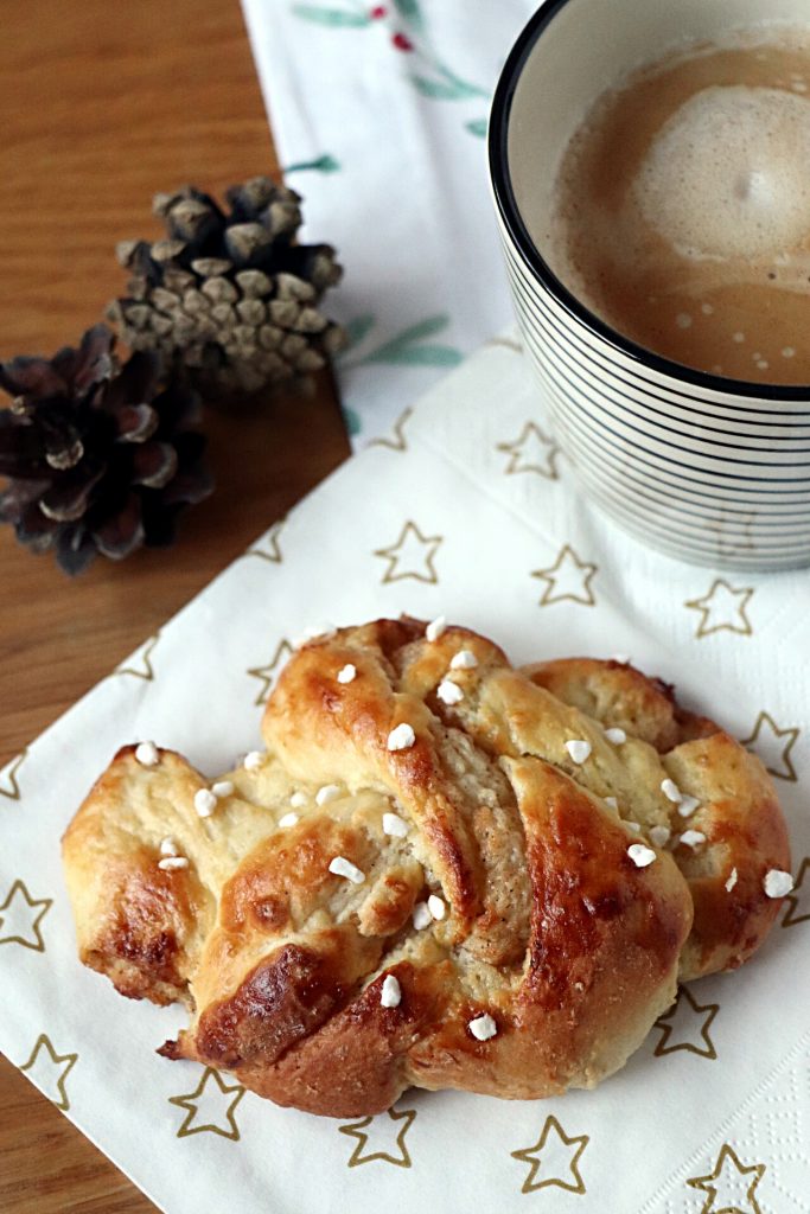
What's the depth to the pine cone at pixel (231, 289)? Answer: 16.1 in.
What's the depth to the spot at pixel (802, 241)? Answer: 14.5 in.
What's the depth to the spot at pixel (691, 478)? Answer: 14.3 in.
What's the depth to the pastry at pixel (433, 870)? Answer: 13.9 in.
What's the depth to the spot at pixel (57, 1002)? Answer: 14.8 in.
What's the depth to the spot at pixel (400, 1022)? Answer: 13.7 in.
